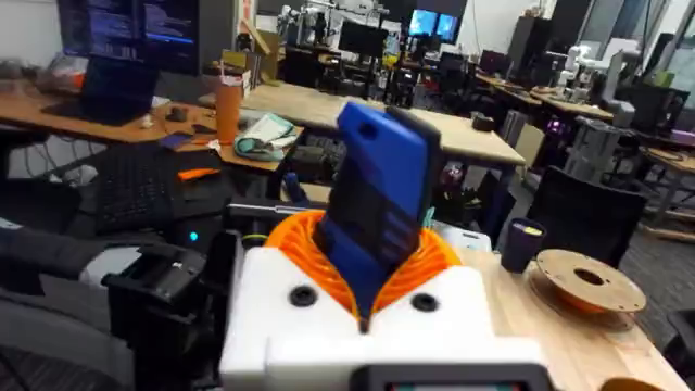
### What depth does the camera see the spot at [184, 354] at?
Roughly 1.1 ft

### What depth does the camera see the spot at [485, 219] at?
Roughly 8.4 ft

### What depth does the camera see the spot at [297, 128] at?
Roughly 6.6 ft

